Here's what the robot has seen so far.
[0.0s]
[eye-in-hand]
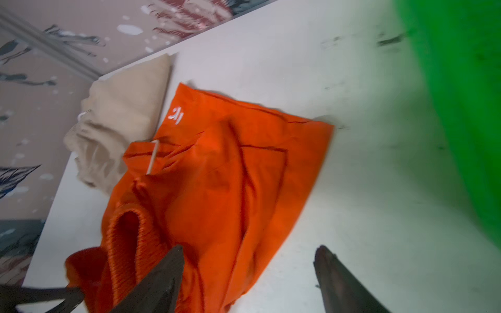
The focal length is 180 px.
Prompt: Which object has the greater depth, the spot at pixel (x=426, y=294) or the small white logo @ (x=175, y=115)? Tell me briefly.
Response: Farther: the small white logo @ (x=175, y=115)

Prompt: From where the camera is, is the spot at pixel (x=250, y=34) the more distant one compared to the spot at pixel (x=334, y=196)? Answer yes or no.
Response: Yes

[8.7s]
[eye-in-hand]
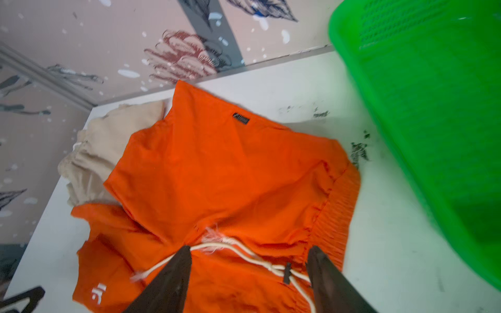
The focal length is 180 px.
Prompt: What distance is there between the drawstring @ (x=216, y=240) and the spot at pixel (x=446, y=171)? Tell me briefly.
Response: About 32.6 cm apart.

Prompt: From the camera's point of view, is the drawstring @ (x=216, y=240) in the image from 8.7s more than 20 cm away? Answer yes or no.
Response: Yes

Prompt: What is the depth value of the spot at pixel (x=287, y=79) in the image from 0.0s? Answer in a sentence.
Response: I'd say 26.1 cm.

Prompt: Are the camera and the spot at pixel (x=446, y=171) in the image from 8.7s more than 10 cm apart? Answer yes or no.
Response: Yes

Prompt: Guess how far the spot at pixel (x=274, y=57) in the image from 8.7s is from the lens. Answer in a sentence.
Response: The spot at pixel (x=274, y=57) in the image from 8.7s sits about 44.1 cm away.

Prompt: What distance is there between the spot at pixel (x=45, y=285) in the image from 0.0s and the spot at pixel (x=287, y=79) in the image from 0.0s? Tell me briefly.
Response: Somewhere around 64.6 cm.

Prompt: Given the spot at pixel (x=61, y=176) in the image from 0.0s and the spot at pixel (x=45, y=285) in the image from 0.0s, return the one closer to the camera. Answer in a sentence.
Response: Pretty sure it's the spot at pixel (x=45, y=285) in the image from 0.0s.

